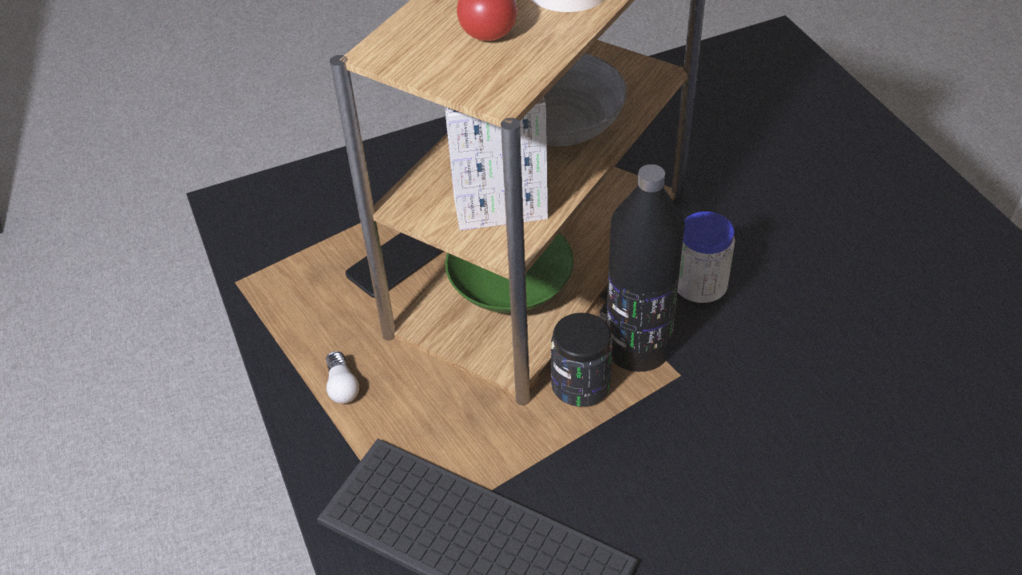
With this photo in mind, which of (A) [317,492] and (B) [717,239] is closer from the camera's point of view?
(A) [317,492]

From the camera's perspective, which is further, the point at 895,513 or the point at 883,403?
the point at 883,403

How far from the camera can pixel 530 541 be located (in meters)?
1.251

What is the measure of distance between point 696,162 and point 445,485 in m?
0.704

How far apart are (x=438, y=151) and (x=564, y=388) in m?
0.344

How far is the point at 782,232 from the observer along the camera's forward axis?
1.599 metres

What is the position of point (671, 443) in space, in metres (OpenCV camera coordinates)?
(0.202, 0.196, 1.355)

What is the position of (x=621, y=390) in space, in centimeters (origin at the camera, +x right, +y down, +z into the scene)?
(14.4, 13.5, 141.3)

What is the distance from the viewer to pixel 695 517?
128.3 centimetres

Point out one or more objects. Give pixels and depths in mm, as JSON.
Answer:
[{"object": "jar", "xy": [706, 257], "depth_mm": 1440}, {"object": "keyboard", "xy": [456, 524], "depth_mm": 1269}]

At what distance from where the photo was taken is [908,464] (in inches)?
52.07

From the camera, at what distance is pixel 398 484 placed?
1313mm

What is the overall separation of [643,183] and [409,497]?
46.5 cm

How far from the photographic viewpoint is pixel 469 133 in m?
1.187

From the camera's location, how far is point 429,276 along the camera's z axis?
1.564m

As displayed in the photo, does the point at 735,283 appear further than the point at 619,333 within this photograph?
Yes

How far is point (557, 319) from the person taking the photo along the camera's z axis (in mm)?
1489

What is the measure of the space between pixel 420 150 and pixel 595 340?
56.9 cm
